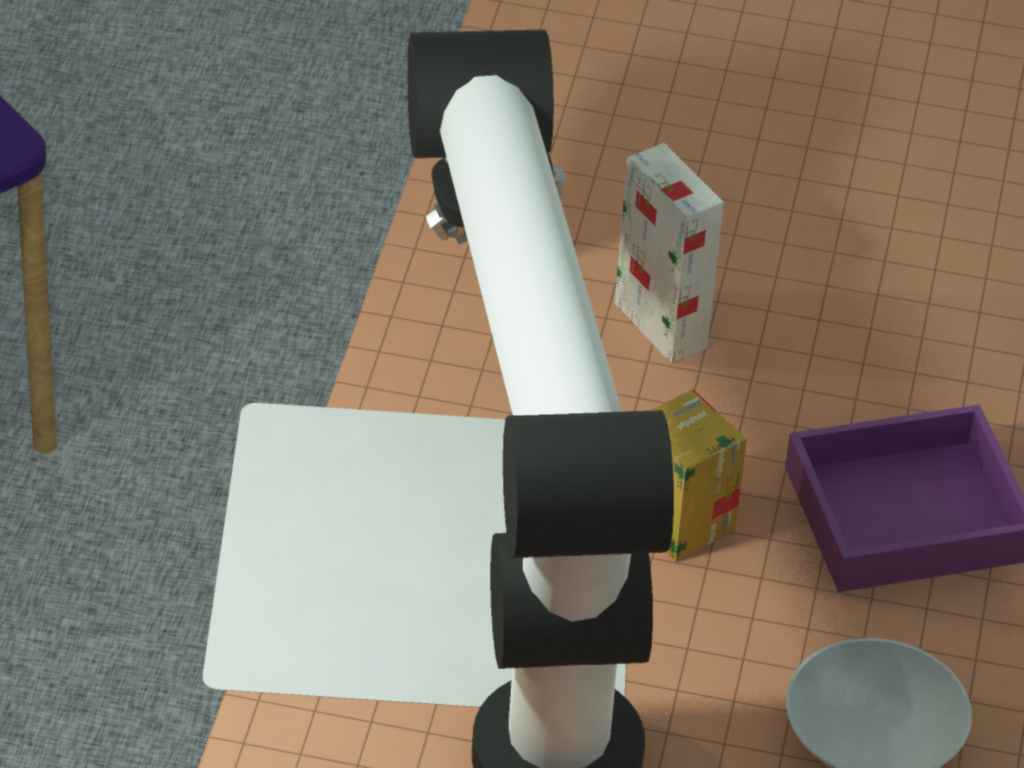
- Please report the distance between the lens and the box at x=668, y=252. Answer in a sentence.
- By my estimate, the box at x=668, y=252 is 10.8 ft from the camera.
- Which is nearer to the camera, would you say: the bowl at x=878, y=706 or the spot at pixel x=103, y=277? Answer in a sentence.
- Between the spot at pixel x=103, y=277 and the bowl at x=878, y=706, the nearer to the camera turns out to be the bowl at x=878, y=706.
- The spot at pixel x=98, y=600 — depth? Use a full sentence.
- The distance from the camera to the spot at pixel x=98, y=600 comes out to 14.1 ft.
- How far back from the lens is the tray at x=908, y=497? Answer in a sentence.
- The tray at x=908, y=497 appears at a camera distance of 10.7 ft.
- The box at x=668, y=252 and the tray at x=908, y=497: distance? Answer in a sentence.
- The distance separating the box at x=668, y=252 and the tray at x=908, y=497 is roughly 1.0 ft.
